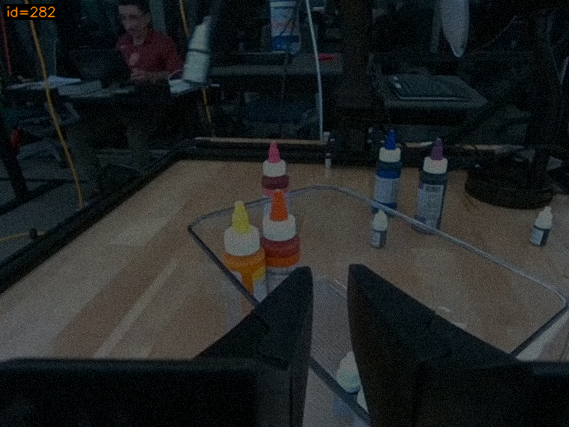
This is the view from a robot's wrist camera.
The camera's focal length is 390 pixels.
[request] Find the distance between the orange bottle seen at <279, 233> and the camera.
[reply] 31.6 centimeters
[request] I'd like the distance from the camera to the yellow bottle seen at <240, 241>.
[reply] 29.9 centimeters
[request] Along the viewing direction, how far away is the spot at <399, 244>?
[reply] 46.9 centimeters
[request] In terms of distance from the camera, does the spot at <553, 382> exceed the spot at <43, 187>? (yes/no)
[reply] no
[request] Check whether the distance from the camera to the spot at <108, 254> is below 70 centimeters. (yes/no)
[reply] yes
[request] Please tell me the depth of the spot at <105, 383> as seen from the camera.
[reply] 3.5 centimeters
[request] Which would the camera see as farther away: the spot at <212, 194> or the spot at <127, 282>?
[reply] the spot at <212, 194>
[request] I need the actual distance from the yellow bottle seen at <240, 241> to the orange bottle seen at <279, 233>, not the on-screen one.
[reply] 3.5 centimeters
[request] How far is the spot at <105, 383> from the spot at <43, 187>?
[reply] 310.2 centimeters
